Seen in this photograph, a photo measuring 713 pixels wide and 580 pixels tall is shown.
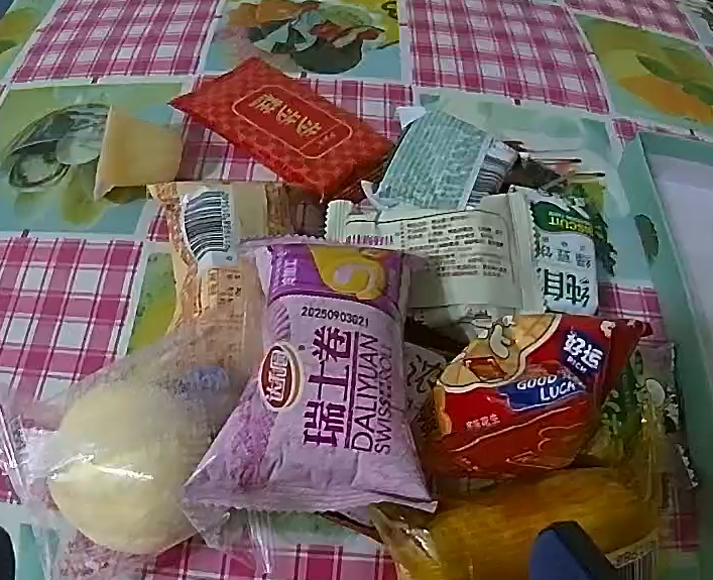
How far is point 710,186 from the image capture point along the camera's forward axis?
31.9cm

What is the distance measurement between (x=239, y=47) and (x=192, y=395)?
24.5cm

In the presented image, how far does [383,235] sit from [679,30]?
0.367 m

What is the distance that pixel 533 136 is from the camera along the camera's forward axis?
0.332 metres

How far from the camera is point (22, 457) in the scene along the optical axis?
6.63 inches

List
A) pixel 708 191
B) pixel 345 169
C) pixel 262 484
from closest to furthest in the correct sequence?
pixel 262 484, pixel 345 169, pixel 708 191

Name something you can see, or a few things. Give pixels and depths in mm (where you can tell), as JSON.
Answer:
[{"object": "red envelope-like packet", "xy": [281, 126], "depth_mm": 302}, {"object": "clear-wrapped bun", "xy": [120, 464]}]

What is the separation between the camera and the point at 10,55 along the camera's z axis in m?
0.350

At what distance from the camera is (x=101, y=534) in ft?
0.569

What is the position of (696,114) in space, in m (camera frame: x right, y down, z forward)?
(0.232, -0.121, 0.363)

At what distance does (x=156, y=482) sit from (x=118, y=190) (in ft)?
0.549

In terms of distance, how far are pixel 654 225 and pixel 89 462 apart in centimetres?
26.3

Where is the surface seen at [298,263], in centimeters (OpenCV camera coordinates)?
(-1.8, -0.8, 19.3)

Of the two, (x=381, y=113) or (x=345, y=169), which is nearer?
(x=345, y=169)

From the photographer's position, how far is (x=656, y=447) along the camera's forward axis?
0.689 feet

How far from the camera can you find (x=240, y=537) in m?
0.199

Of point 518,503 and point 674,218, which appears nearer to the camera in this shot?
point 518,503

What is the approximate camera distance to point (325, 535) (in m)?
0.203
